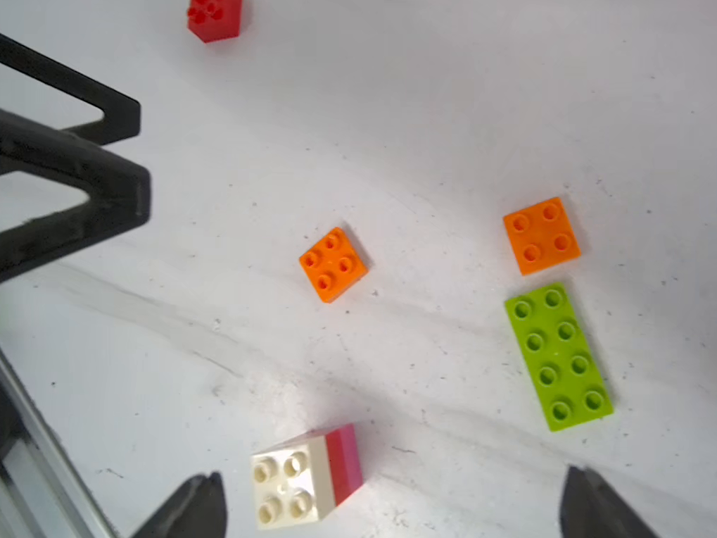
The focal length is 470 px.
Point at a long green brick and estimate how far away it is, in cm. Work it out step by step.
Location: (563, 370)
Opposite edges: (528, 368), (588, 346)
Apparent size = sqrt((588 - 528)^2 + (368 - 346)^2) = 64 px
True size ≈ 3.1 cm
Distance from the camera = focal length * true size / apparent size = 470 * 3.1 / 64 = 22.8 cm
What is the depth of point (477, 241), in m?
0.271
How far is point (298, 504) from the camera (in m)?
0.213
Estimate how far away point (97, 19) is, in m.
0.400
